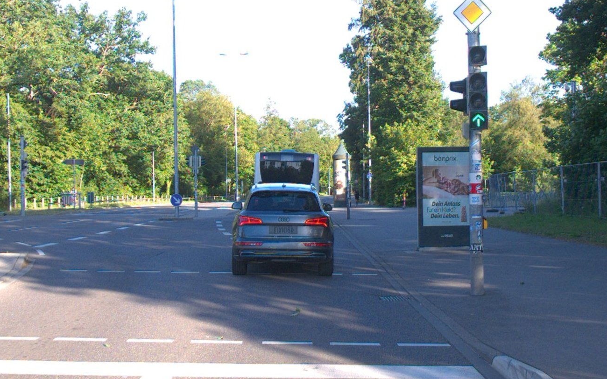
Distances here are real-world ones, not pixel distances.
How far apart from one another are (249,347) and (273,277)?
5954 millimetres

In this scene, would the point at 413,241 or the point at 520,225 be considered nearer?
the point at 413,241

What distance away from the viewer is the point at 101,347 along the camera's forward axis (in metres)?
7.40

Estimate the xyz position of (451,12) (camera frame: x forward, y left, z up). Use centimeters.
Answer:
(1123, -222, 252)

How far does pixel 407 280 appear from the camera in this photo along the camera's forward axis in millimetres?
13250

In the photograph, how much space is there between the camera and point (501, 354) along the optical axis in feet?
22.9

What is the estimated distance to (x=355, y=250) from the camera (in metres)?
19.4

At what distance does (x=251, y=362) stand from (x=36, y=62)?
3554 centimetres

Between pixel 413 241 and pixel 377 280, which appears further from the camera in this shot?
pixel 413 241

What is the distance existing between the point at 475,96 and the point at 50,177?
67.1m

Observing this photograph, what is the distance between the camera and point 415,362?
6.98 meters

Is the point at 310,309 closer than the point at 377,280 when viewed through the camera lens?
Yes

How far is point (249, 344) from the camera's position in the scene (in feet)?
25.4

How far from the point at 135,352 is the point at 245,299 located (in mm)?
3764

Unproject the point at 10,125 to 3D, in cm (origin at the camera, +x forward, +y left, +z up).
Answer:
(5533, 2143, 445)

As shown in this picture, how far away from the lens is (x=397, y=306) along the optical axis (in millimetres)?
10490

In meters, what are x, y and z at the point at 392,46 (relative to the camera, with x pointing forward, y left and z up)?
(74.93, -8.87, 13.53)

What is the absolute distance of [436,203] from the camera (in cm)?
1837

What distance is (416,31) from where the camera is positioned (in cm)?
7476

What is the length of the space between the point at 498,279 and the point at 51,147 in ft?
230

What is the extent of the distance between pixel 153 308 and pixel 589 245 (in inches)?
438

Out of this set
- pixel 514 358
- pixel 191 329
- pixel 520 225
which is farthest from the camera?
pixel 520 225

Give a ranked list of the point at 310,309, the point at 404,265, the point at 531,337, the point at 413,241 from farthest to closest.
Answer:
the point at 413,241 → the point at 404,265 → the point at 310,309 → the point at 531,337
